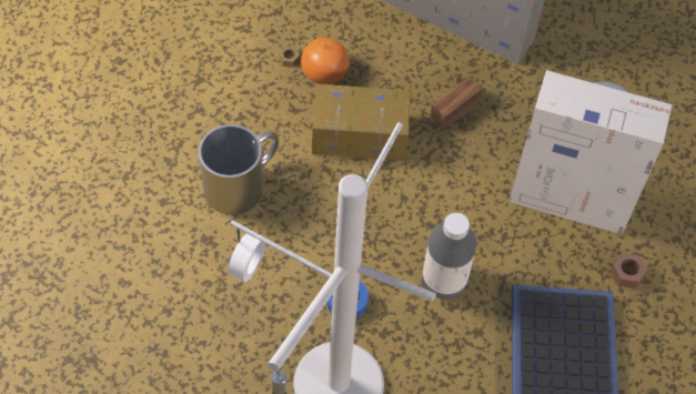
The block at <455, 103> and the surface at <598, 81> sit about 0.2 m from each other.
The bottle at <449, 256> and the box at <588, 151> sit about 0.2 m from each other.
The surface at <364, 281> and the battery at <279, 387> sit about 0.4 m from each other.
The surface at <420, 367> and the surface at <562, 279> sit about 0.2 m from each other.
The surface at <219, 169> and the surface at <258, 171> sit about 0.1 m from each other.
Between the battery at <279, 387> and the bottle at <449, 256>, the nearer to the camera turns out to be the battery.
